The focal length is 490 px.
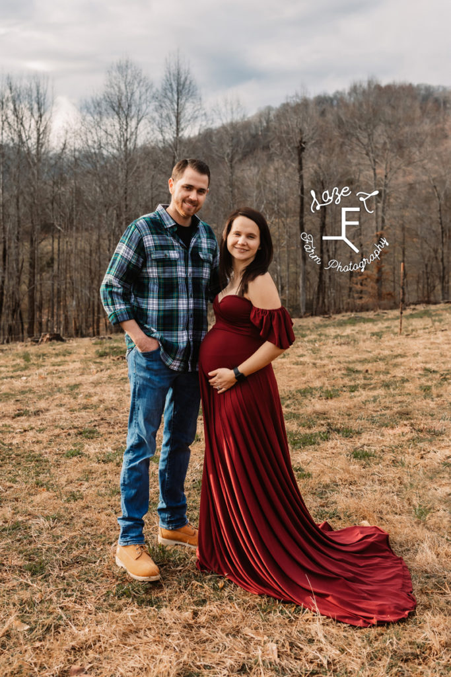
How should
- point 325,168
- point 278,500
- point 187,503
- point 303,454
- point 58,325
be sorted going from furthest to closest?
point 325,168, point 58,325, point 303,454, point 187,503, point 278,500

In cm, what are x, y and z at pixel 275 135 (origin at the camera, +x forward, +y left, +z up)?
(2969, -305, 1231)

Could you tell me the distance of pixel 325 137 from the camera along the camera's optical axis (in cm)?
3644

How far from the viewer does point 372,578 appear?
2781 mm

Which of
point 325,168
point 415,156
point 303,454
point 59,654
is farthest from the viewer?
point 415,156

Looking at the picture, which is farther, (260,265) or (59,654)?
(260,265)

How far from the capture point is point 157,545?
3.33 metres

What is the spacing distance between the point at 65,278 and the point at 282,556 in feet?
83.9

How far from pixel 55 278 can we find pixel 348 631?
2722 cm

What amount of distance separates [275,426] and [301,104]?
25.8 meters

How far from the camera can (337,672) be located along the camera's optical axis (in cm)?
215

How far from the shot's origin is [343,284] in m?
34.3

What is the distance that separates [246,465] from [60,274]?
25038 millimetres

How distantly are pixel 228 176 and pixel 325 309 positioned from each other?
368 inches

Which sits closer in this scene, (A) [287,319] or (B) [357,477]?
(A) [287,319]

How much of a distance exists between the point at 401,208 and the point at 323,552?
120ft

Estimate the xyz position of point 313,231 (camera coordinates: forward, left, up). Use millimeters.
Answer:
(33969, -6113, 7423)

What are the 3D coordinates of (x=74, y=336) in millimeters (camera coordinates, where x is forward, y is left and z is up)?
(18734, 5805, 63)

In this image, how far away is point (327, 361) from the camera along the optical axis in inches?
396

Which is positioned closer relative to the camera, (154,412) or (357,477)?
(154,412)

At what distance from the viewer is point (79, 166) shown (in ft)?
81.0

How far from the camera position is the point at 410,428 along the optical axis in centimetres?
580

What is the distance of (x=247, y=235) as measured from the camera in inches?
113
